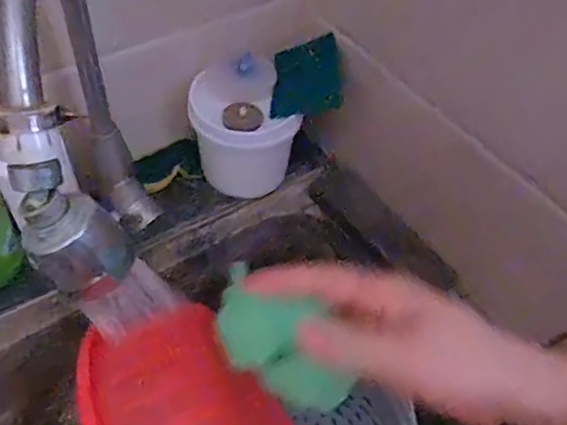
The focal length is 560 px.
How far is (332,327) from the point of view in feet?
0.880

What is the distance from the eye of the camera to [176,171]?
2.340ft

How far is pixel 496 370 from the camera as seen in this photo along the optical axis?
0.257m

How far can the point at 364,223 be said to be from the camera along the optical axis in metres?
0.710

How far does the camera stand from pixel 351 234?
722 mm

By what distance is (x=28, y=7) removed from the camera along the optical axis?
0.914ft

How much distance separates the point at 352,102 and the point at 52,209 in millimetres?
436

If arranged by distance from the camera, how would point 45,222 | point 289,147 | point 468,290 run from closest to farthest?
point 45,222 < point 468,290 < point 289,147

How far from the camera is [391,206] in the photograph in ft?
2.247

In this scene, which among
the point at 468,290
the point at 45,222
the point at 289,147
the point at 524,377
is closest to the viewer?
the point at 524,377

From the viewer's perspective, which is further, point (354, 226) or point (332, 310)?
point (354, 226)

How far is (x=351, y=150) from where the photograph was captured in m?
0.688

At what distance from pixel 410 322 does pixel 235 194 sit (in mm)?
491

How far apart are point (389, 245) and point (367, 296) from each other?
0.437m

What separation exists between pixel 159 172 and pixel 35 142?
1.389ft

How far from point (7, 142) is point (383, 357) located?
209 millimetres

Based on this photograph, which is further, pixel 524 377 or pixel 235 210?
pixel 235 210

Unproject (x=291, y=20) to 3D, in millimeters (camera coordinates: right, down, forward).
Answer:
(9, -225, 653)

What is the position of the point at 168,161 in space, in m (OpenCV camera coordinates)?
(-0.146, -0.064, 0.706)

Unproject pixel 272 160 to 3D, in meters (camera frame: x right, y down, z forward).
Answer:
(-0.014, -0.066, 0.715)

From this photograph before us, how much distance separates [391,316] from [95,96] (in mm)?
426

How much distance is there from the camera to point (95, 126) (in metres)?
0.573

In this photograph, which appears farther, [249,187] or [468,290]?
[249,187]
